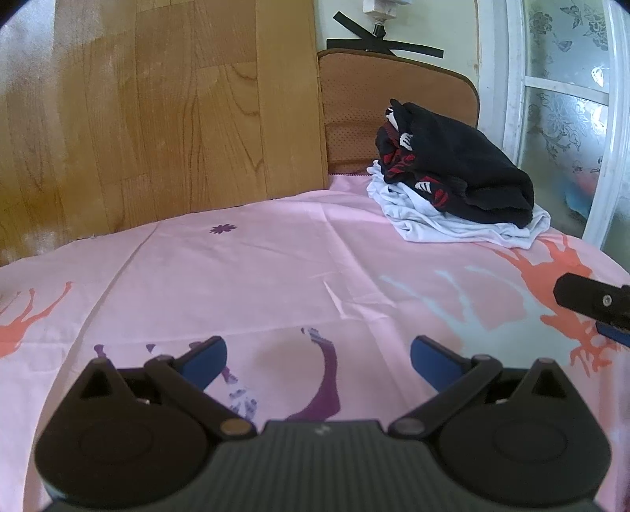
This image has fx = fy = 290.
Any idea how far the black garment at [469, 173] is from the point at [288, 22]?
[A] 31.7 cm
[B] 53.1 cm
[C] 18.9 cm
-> [A]
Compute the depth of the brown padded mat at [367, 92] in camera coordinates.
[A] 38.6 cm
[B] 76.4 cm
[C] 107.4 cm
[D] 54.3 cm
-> [A]
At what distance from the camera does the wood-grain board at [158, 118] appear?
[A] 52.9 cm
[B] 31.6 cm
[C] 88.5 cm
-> [B]
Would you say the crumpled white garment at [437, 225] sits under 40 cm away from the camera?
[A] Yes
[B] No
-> [A]
